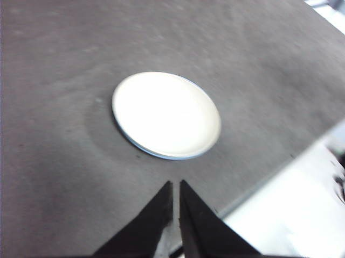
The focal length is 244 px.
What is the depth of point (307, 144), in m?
0.541
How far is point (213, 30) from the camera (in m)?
0.687
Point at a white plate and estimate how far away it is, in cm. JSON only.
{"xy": [166, 114], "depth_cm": 48.3}
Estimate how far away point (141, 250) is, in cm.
6.9
